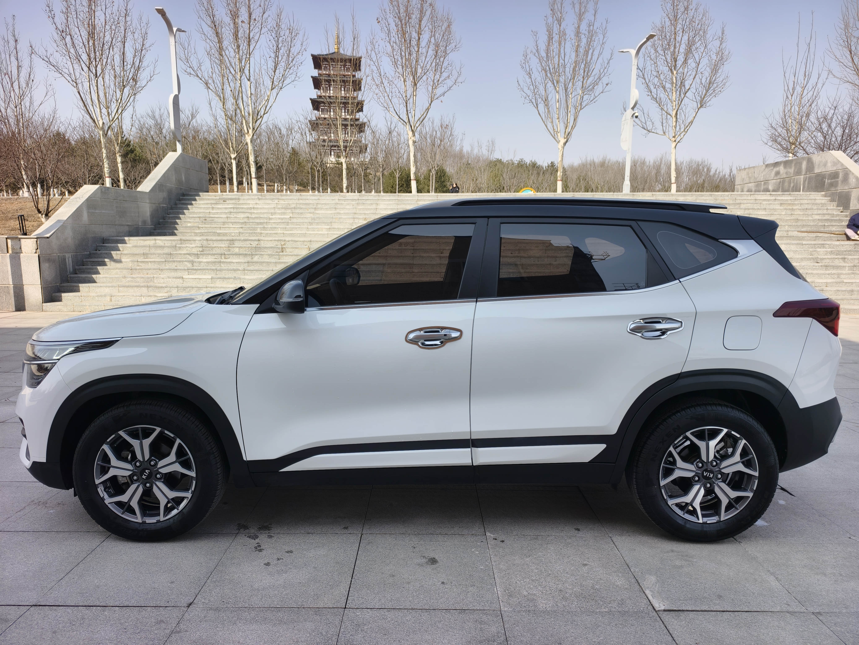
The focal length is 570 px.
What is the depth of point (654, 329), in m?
2.571
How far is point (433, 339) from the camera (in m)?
2.551
